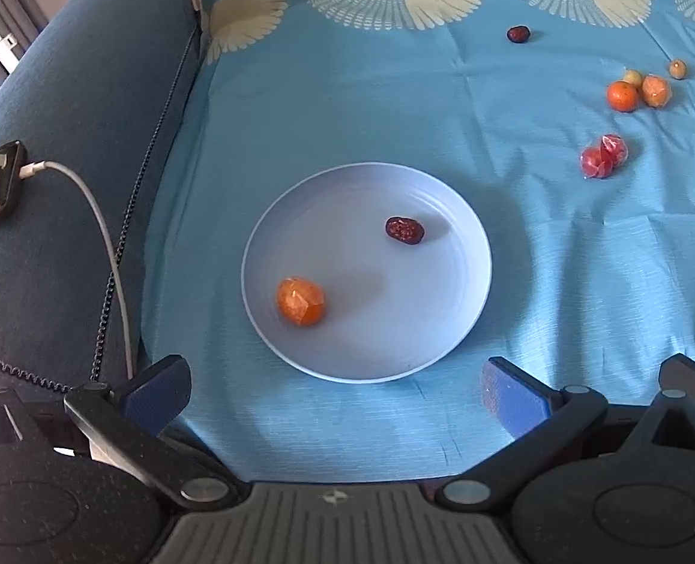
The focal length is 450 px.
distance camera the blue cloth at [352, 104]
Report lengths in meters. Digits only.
0.463
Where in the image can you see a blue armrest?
[70, 139]
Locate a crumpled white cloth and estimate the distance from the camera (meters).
can't see any crumpled white cloth
